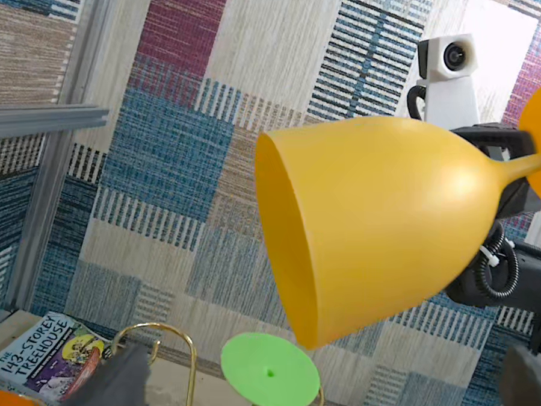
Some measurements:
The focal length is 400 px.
Q1. The yellow goblet at (x=367, y=218) vs the book at (x=48, y=357): is the first one nearer the camera? Yes or no?
A1. Yes.

Q2. what depth is point (x=138, y=107) at
[mm] Digits only.
A2. 786

Q3. Point (x=427, y=222) vs point (x=473, y=390): is the first one farther from the camera? Yes or no?
A3. No.

Q4. Checking: how far is point (x=523, y=74) from my camera right now, in mm? Digits only.
A4. 690

Q5. Does the camera see point (x=494, y=53) from a shorter distance than point (x=111, y=362)? Yes or no?
A5. No.

Q6. Report the depth value at point (x=110, y=35). [mm] Digits only.
A6. 759

